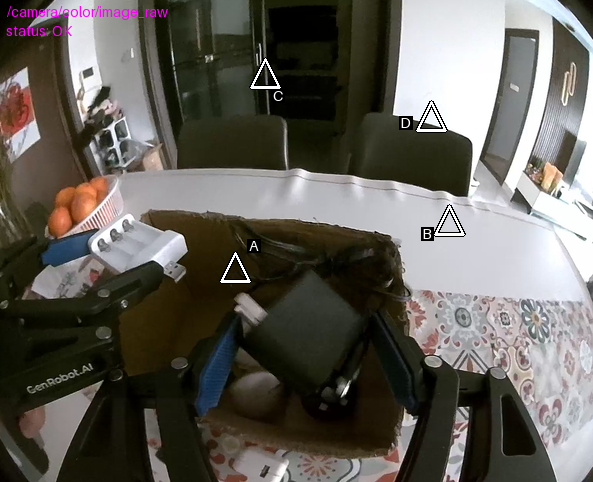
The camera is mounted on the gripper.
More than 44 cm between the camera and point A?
No.
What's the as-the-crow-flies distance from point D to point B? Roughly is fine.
96 cm.
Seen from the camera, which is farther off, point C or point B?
Point C.
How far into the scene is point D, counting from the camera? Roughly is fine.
101 cm.
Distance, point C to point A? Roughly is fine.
135 cm.
